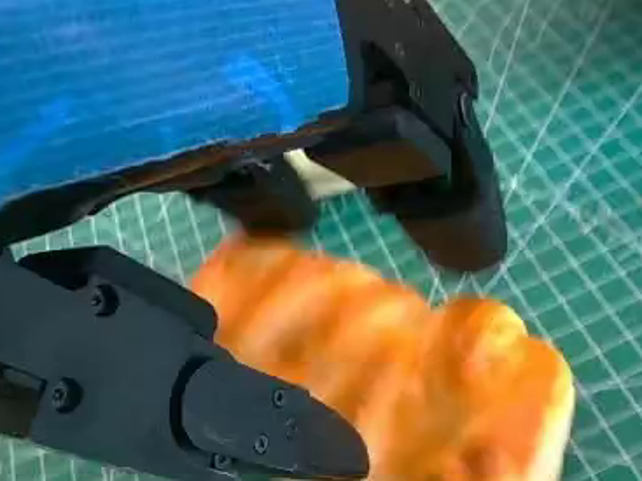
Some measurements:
From the look of it, the spot at (602,261) is 0.202 m from the camera.
The distance from the camera to the spot at (592,186) is 0.221 m.
The distance from the camera to the spot at (541,175) is 0.229 m.
In the comparison between the spot at (467,44) and the spot at (614,324), the closer to the camera is the spot at (614,324).
Between the spot at (184,235) and the spot at (634,455), the more distant from the lens is the spot at (184,235).
distance from the spot at (592,186) to the spot at (467,44) is roughly 0.090 m
